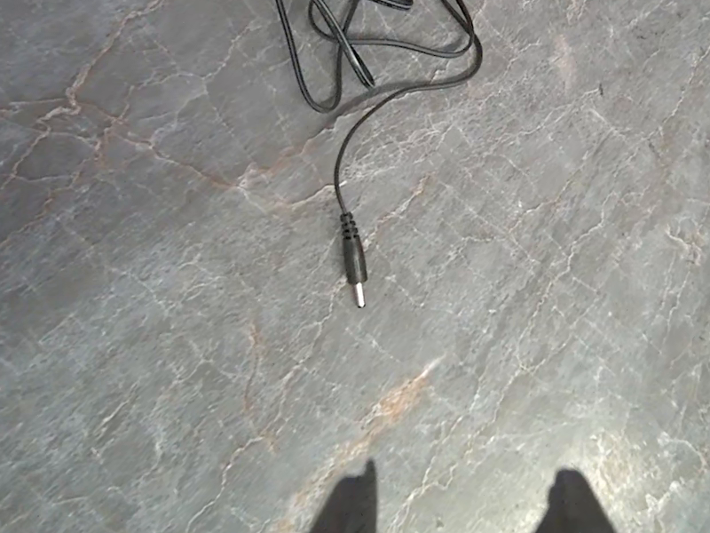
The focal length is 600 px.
Q1. Tell me how far into the scene point [161, 37] sits, measured from the camera.
A1. 9.6 inches

Q2. What's the z-distance of point [58, 460] from the camera?
A2. 9.2 inches

Q3. Check: point [406, 457] nearer than 4.2 inches to camera? Write 1 for yes and 0 for no.
A3. 0

Q4. How far apart, point to point, are point [599, 270] and point [58, 460]?
A4. 8.7 inches

Q5. Camera distance of point [599, 270]?
A5. 10.4 inches

Q6. How far away does point [513, 211] sit from the point where this was shot?
A6. 10.3 inches

